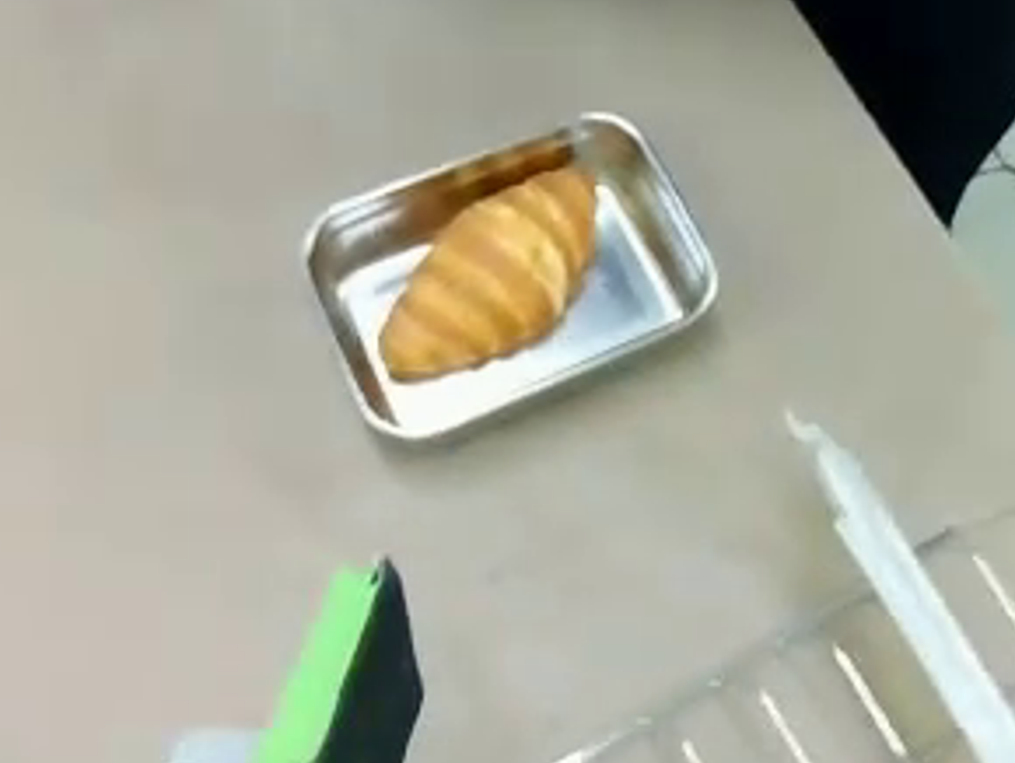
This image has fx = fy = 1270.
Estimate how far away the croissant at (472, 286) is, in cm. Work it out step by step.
Actual size ≈ 11.5 cm
Edge pixels: (386, 325), (593, 233)
Size in pixels = √((593 - 386)² + (325 - 233)²) = 227 px
Distance = focal length × actual size / size in pixels = 1270 × 11.5 / 227 = 64.3 cm
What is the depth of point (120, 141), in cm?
67.0
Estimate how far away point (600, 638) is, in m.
0.578
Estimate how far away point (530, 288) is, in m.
0.621
